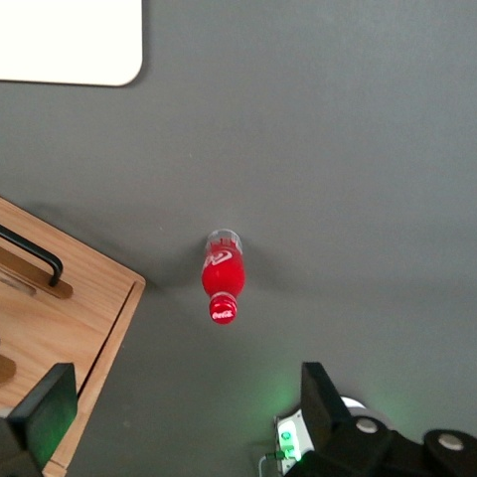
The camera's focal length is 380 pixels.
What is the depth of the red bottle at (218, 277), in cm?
45.2
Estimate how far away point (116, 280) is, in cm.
52.4
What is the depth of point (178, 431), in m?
0.69
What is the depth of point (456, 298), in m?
0.59
